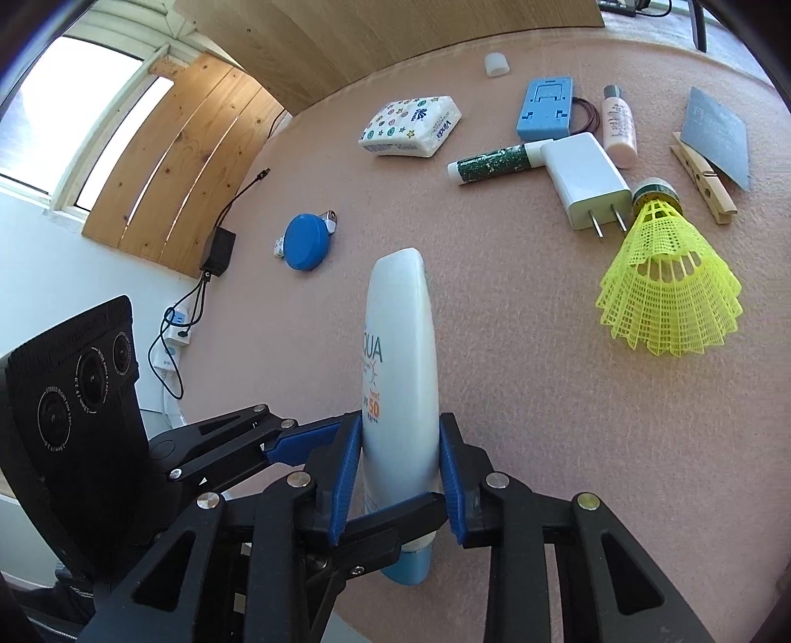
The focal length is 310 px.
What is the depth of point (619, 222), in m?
0.104
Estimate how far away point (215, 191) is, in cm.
45.7
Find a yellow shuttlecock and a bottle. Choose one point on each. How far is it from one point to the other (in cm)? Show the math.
Yellow shuttlecock: at (652, 287), depth ≈ 8.1 cm
Bottle: at (399, 353), depth ≈ 9.9 cm
Gap across the image ≈ 9.5 cm
Depth gap = 9.9 − 8.1 = 1.8 cm
Straight-line distance = √(gap across the image² + depth gap²) = √(9.5² + 1.8²) = 9.7 cm
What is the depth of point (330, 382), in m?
0.204
